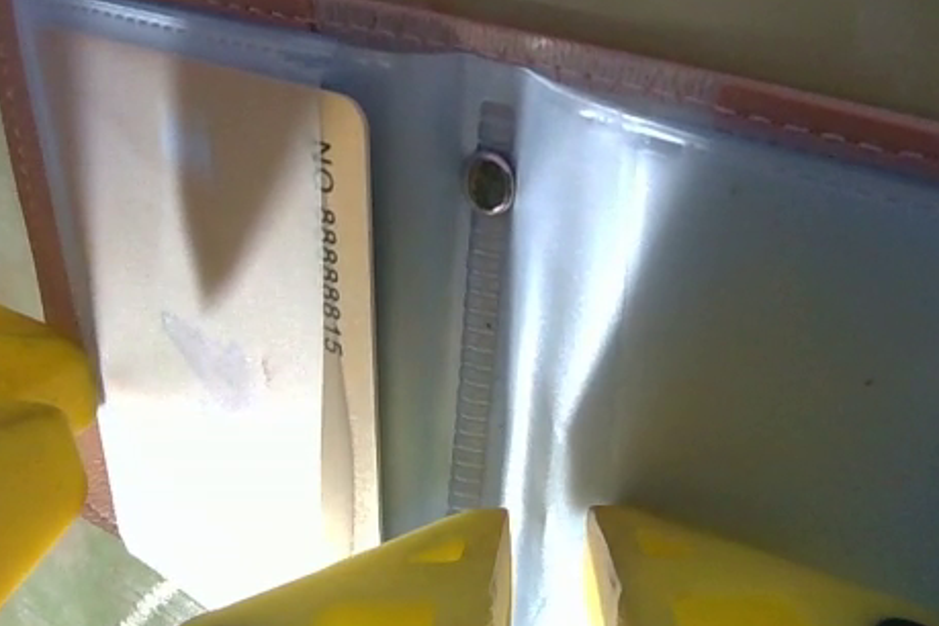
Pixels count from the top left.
distance from fingertips to the wallet near (868, 342) ... 4.4cm
